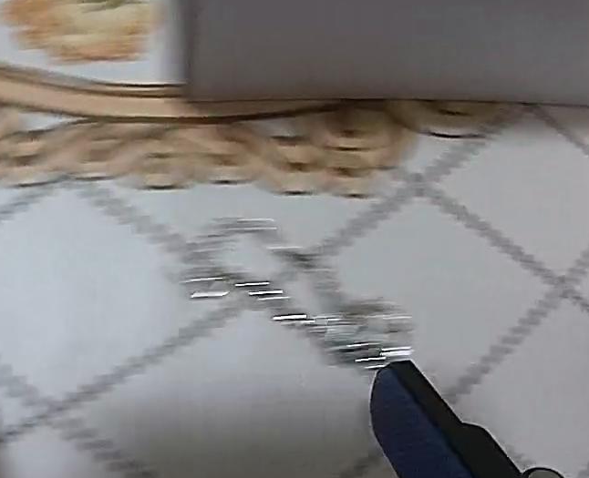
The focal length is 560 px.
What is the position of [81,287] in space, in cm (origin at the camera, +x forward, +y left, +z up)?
(14.4, 5.8, -1.4)

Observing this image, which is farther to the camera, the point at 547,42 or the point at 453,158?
the point at 453,158

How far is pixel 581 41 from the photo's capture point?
15.8cm

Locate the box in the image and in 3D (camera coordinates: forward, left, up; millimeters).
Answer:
(409,39), at (149, -35, 55)

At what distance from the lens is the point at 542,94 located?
19.1cm

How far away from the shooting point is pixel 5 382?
0.132 meters

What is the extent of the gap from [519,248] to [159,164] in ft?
0.394

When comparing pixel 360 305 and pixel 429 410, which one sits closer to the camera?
pixel 429 410

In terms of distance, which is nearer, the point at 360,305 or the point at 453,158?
the point at 360,305

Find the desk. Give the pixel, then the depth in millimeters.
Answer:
(45, 312), 140 millimeters

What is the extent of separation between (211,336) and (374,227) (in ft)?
0.191

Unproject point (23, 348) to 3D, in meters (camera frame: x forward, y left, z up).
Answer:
(0.136, 0.072, -0.031)

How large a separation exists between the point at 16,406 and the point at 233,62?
11.2cm

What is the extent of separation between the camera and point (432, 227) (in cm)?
17.3

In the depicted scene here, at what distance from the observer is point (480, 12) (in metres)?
0.141

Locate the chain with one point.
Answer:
(300, 303)

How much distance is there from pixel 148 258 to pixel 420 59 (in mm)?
100

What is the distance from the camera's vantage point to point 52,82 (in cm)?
16.0

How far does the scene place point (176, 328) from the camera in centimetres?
14.7

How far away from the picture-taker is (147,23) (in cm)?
17.3
